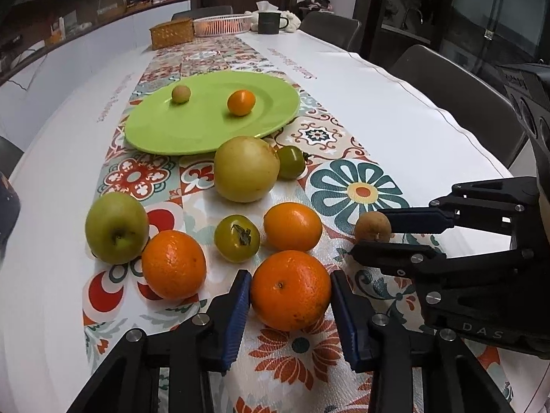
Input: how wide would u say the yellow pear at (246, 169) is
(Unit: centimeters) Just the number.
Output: 4.7
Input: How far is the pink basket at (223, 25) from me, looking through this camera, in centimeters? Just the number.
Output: 63.5
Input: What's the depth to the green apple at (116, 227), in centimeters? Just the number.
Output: 11.3
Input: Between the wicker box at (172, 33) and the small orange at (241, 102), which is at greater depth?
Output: wicker box
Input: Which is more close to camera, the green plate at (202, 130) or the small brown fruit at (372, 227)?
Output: small brown fruit
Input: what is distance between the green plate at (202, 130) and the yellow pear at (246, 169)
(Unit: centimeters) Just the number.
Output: 12.2
